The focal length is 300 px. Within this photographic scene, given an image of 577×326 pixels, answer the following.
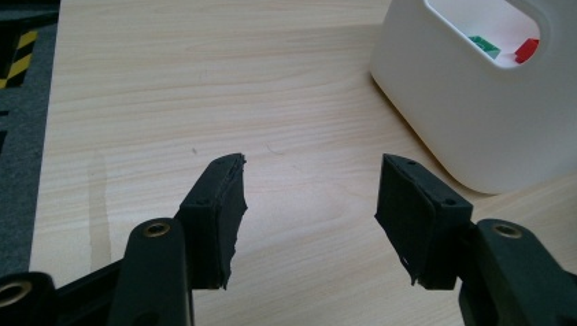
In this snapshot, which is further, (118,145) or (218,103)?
(218,103)

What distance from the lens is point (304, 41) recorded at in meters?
0.305

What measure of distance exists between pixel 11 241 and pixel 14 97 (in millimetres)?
542

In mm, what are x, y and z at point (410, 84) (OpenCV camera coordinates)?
(94, -61, 228)

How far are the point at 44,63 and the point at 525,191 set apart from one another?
4.745ft

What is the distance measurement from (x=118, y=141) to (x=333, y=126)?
15.7 cm

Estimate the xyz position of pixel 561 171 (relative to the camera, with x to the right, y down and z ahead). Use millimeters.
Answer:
(206, 7, 223)

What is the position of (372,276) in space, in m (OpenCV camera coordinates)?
(0.049, 0.066, 0.173)

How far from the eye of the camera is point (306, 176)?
8.16 inches

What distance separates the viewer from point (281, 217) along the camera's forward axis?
186 mm

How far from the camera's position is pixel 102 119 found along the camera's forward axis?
0.208m

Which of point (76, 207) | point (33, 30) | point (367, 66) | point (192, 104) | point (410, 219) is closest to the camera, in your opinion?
point (410, 219)

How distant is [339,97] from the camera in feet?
0.858

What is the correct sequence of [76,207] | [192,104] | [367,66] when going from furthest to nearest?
[367,66] → [192,104] → [76,207]

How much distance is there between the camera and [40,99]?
100.0 cm

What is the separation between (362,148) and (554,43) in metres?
0.123

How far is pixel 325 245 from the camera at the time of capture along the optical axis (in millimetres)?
179

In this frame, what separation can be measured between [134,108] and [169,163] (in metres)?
0.058

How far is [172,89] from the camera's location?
236mm

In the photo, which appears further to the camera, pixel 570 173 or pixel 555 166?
pixel 570 173

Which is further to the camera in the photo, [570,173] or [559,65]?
[570,173]

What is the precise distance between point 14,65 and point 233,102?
129.3cm

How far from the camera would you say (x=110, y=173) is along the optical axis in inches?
7.31
